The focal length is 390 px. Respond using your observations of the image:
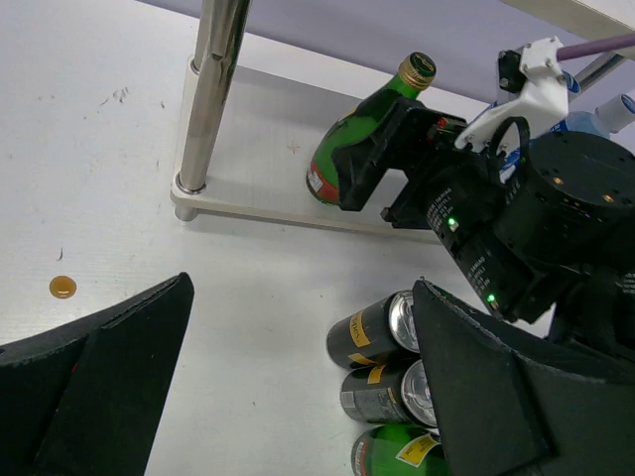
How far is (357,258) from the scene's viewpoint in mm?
510

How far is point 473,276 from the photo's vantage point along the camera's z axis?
0.254 m

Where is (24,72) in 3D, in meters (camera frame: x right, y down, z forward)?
(-0.332, -0.191, 0.438)

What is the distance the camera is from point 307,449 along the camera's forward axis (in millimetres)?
395

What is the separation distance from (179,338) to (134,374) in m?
0.034

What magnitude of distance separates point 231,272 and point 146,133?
200 millimetres

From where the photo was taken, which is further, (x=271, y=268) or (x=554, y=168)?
(x=271, y=268)

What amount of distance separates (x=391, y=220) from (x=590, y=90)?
2.346ft

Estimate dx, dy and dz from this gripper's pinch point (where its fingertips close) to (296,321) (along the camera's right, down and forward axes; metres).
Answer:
(-0.017, 0.075, 0.294)

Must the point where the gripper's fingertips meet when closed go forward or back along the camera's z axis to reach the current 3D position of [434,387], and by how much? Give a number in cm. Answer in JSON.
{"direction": "back", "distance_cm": 2.8}

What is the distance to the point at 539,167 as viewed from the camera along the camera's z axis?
0.609 feet

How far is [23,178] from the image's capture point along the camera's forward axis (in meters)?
0.394

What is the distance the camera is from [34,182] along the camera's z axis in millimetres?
396

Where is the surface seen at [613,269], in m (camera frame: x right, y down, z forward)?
(0.155, 0.015, 0.200)

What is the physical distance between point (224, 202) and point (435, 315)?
30.9 centimetres

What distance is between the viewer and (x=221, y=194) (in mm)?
397

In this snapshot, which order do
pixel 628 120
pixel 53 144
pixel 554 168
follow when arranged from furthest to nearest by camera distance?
pixel 53 144, pixel 628 120, pixel 554 168

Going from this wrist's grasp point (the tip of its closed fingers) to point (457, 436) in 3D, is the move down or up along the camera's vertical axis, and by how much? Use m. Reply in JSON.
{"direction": "down", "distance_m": 0.034}

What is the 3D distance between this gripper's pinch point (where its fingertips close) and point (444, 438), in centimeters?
7.0

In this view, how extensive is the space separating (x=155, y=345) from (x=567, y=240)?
0.625 ft

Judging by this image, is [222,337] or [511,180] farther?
[222,337]

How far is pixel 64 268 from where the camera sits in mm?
376

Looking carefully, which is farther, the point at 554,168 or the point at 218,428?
the point at 218,428

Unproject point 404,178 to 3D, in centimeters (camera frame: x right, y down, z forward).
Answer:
(11.5, -8.0, 50.7)

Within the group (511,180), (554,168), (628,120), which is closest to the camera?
(554,168)

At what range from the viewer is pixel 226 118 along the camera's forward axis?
43.9cm

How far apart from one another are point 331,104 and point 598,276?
0.389 m
